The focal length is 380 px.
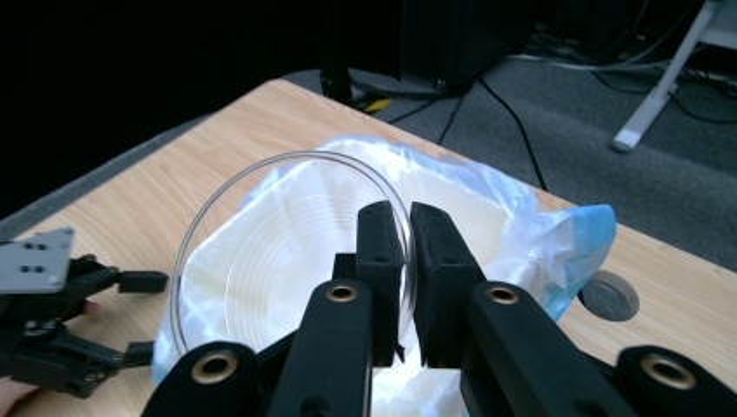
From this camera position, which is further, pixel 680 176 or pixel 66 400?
pixel 680 176

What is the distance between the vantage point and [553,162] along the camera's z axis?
133.4 cm

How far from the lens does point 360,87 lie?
1681mm

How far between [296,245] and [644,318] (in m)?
0.29

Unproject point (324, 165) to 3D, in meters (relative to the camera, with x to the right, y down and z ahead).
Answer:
(-0.031, -0.030, 0.266)

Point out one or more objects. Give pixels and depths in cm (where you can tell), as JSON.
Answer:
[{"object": "clear round plastic dish", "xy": [261, 252]}, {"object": "round grommet", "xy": [607, 294], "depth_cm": 33.0}]

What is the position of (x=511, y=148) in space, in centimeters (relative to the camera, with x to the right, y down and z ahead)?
(53.5, -22.2, 140.0)

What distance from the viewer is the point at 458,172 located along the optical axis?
23.4 cm

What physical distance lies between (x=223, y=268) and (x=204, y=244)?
1.9 centimetres

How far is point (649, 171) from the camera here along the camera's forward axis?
126.8 cm

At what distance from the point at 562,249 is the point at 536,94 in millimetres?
1618

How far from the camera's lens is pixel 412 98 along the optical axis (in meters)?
1.65

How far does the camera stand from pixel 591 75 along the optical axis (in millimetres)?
1653

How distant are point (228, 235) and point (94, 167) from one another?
1.07 m

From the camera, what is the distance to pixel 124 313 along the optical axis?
0.36 meters

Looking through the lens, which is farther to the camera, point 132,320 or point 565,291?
point 132,320

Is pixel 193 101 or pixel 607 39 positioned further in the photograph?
pixel 607 39

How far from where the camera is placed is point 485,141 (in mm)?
1437
